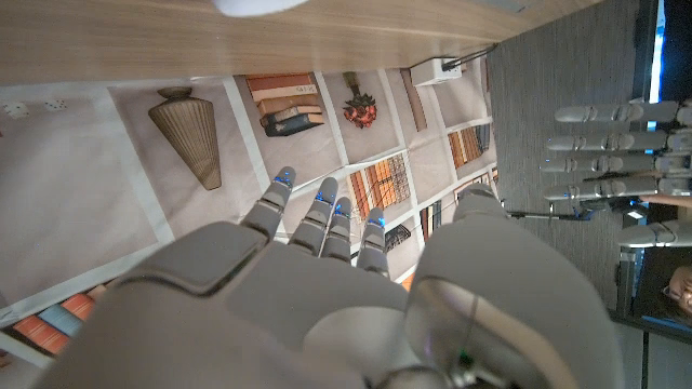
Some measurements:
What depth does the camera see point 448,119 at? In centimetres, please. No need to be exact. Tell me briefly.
About 73 centimeters from the camera.
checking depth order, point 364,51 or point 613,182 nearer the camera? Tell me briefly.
The closer one is point 613,182.
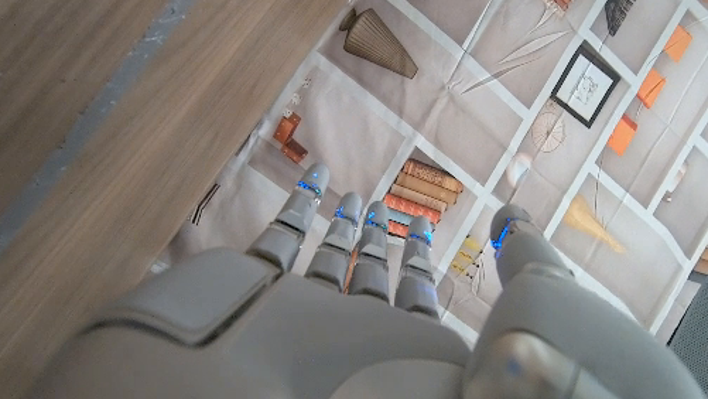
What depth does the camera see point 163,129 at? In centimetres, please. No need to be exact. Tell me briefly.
About 30 centimeters from the camera.
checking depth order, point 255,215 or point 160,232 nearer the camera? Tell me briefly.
The closer one is point 160,232.
